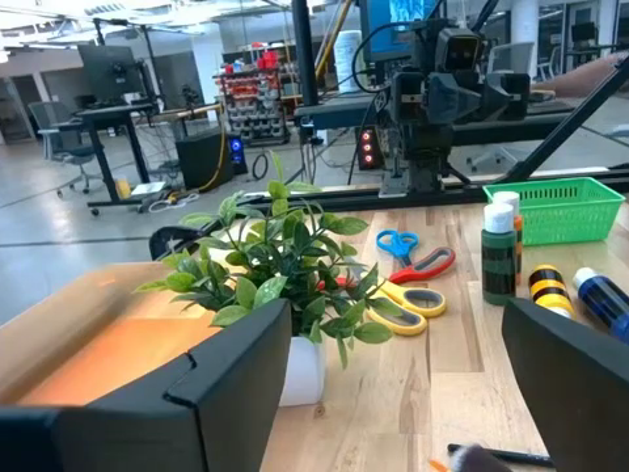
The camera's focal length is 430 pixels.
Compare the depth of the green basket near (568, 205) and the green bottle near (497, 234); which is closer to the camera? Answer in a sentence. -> Of the green bottle near (497, 234) and the green basket near (568, 205), the one nearer the lens is the green bottle.
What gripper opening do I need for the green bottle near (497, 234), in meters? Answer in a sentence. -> Side to side, the width of the green bottle near (497, 234) is about 0.030 m.
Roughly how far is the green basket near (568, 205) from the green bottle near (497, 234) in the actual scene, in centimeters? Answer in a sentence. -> A straight line from the green basket near (568, 205) to the green bottle near (497, 234) would be 16.6 cm long.
